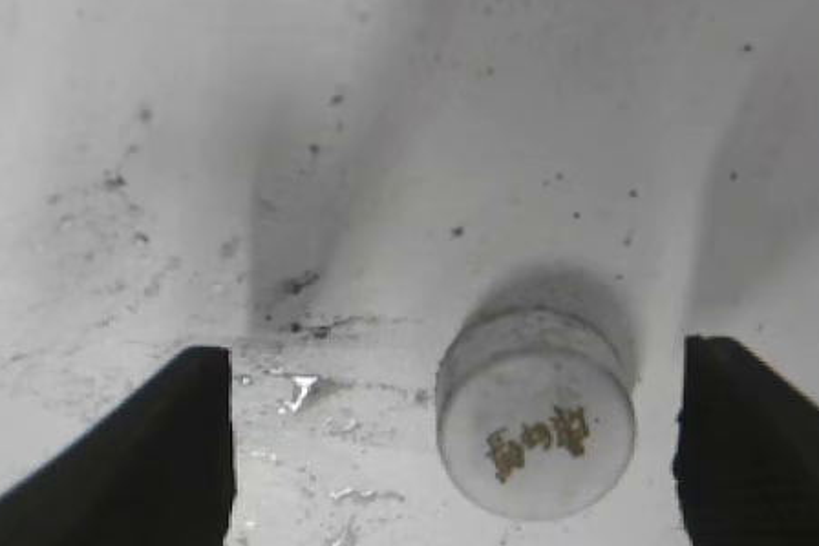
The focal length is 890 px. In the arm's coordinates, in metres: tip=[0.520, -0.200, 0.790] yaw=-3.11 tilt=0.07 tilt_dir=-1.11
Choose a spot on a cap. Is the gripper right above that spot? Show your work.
Cap: pixel (536, 415)
Spot straight below the gripper: (462, 396)
Gap right in the picture: about 0.010 m
Gap up in the picture: about -0.003 m
Picture right, in the arm's axes = (cos(yaw), sin(yaw)) = (cos(-3.11), sin(-3.11)) = (-1.000, -0.032)
Picture up, in the arm's axes = (-sin(yaw), cos(yaw)) = (0.032, -1.000)
Move = gap right * picture right + gap up * picture up = 0.010 * (-1.000, -0.032) + (-0.003) * (0.032, -1.000) = (-0.010, 0.003) m
Target = tip + move = (0.520, -0.200) + (-0.010, 0.003) = (0.510, -0.197) m
Length of the move = sqrt((-0.010)^2 + 0.003^2) = 0.010 m
Lined up (within 0.02 m)? 0.010 < 0.02, so yes
